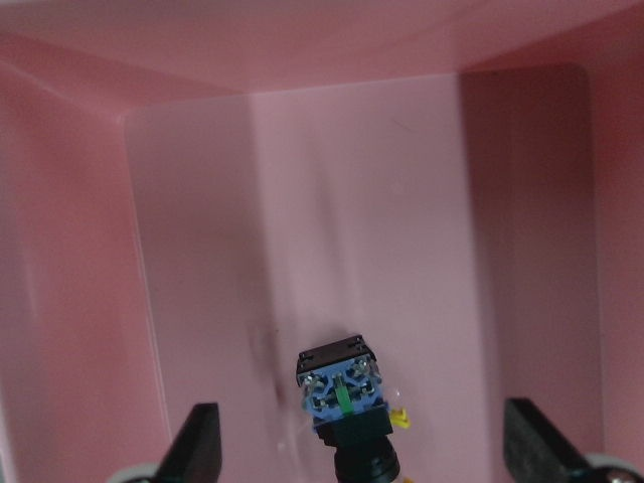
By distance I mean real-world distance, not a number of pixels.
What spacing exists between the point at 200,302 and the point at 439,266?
116mm

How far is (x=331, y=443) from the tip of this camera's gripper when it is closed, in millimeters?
54

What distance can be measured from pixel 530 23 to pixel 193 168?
0.502 feet

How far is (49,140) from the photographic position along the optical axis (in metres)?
0.160

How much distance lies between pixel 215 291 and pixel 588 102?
0.201 metres

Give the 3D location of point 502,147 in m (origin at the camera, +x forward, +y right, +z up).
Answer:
(0.225, 0.086, 0.046)

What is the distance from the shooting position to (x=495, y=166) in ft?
0.741

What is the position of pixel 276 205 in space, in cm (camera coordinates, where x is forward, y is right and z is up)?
(22.1, -2.2, 1.8)

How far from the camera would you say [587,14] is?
175 millimetres

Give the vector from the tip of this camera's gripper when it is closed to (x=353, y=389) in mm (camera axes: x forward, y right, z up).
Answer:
(43, 1, -6)

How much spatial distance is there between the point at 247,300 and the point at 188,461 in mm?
113

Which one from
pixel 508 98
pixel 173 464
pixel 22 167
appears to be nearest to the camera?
pixel 173 464

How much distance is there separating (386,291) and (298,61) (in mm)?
112

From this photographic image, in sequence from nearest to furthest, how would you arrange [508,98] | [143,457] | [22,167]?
[22,167] → [143,457] → [508,98]

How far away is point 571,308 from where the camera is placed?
0.233 m

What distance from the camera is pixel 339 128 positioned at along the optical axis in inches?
8.70

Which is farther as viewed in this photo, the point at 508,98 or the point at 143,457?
the point at 508,98

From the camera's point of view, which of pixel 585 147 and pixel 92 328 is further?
pixel 585 147

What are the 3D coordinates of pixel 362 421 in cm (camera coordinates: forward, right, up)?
(20.2, 1.7, -7.7)

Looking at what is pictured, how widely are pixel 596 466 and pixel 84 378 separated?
15.8 cm

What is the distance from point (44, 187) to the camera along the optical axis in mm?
154

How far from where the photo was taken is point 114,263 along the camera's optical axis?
19.5 cm

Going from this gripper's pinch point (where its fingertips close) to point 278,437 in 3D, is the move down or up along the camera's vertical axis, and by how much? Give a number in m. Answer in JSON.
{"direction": "down", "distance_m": 0.038}

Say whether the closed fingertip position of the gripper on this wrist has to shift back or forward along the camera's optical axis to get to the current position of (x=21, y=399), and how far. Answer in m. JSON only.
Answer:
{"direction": "back", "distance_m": 0.029}

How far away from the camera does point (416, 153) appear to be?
0.734ft

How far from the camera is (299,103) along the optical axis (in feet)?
0.719
